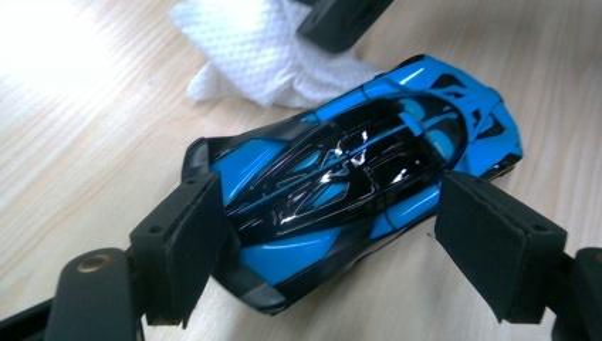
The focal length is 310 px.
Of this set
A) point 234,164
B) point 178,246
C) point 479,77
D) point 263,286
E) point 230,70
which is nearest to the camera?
point 178,246

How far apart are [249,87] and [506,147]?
0.116 meters

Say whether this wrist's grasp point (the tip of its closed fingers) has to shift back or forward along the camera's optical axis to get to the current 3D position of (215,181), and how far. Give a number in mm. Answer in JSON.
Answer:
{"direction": "back", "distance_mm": 30}

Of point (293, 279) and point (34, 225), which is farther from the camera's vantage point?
point (34, 225)

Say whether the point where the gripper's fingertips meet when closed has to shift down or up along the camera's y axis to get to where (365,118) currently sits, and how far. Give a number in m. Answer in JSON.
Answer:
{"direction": "up", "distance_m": 0.028}

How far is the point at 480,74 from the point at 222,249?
169 millimetres

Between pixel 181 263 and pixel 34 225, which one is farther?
pixel 34 225

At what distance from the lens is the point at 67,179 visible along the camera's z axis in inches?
5.68

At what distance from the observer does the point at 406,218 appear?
115 mm

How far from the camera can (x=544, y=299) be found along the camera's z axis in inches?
2.49

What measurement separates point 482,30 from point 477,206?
16.6cm

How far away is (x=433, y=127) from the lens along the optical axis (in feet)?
0.424

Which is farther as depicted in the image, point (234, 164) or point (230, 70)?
point (230, 70)

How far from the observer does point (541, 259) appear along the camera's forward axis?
0.200ft

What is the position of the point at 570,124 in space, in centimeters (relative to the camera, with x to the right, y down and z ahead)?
(14.3, -2.5, 16.2)

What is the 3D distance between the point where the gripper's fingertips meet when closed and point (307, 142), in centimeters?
2.0

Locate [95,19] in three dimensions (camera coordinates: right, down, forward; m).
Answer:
(-0.127, -0.093, 0.188)

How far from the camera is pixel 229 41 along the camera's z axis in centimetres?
13.8

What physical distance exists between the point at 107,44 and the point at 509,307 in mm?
221

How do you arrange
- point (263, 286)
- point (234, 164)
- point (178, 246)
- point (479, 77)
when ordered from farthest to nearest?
point (479, 77) → point (234, 164) → point (263, 286) → point (178, 246)

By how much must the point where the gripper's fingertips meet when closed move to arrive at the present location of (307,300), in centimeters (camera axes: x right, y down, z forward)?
(-0.7, 4.5, 1.1)

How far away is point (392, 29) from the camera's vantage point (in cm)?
18.8

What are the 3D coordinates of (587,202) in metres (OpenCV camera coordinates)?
(0.134, 0.015, 0.143)

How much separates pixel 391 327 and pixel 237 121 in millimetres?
117

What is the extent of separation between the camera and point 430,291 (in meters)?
0.126

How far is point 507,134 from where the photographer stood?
0.133 m

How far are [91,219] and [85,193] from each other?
0.014 metres
